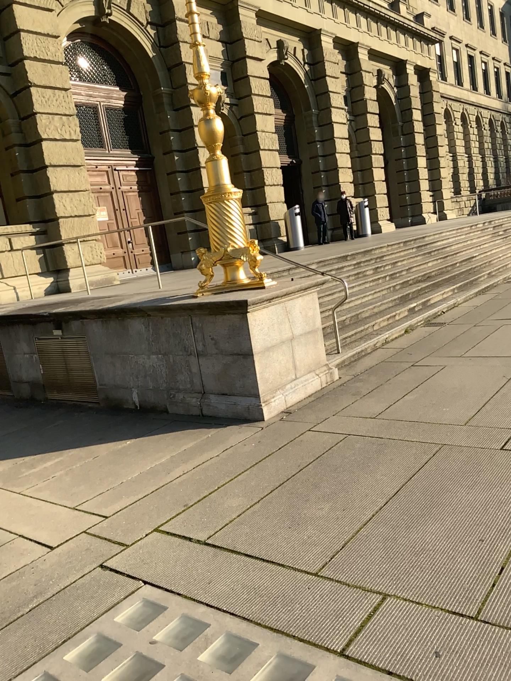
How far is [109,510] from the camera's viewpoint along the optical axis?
367 cm

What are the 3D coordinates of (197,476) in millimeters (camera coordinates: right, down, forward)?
(-410, 1023, 4047)

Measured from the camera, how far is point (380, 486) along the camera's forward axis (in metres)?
3.41

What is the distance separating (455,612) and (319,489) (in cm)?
136

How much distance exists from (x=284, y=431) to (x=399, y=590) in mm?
2287

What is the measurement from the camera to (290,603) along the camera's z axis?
2.46 metres

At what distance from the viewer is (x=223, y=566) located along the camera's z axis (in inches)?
111

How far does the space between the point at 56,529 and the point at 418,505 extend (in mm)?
2180

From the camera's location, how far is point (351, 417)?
15.5ft

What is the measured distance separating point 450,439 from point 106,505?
2.40m

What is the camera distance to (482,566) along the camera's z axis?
2.47 meters

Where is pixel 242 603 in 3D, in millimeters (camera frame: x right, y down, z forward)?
(-54, 1208, 2525)

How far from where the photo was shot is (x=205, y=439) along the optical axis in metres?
4.78

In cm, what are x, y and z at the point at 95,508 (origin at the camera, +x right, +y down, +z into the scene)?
(-105, 116, 374)

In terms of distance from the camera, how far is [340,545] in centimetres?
284

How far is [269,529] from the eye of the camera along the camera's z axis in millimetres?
3125
